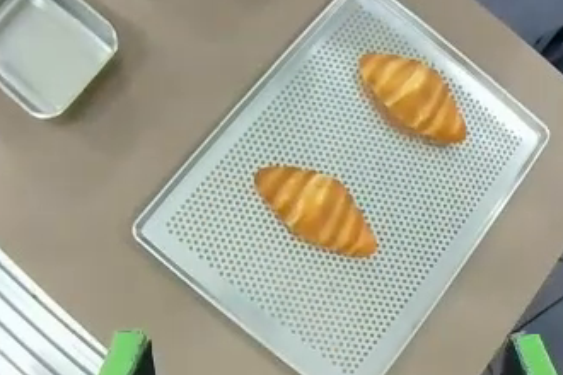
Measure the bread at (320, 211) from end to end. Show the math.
Real size: about 13.4 cm
Edges: (273, 165), (364, 255)
Size in pixels = sqrt((364 - 273)^2 + (255 - 165)^2) = 128 px
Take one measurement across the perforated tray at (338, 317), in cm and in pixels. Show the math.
Real size: about 30.6 cm
Edges: (242, 100), (453, 276)
Size in pixels = sqrt((453 - 242)^2 + (276 - 100)^2) = 275 px
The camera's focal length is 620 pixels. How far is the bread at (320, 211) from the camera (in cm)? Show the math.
Distance = focal length * real size / size in pixels = 620 * 13.4 / 128 = 64.9 cm
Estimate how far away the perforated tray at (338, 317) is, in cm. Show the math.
Distance = focal length * real size / size in pixels = 620 * 30.6 / 275 = 69.0 cm
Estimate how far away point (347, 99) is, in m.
0.701
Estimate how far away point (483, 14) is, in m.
0.755
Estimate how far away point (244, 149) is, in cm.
67.0
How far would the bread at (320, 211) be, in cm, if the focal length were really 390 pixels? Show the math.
Distance = focal length * real size / size in pixels = 390 * 13.4 / 128 = 40.8 cm
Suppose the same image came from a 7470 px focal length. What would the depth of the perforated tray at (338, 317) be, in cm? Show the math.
Distance = focal length * real size / size in pixels = 7470 * 30.6 / 275 = 831.2 cm
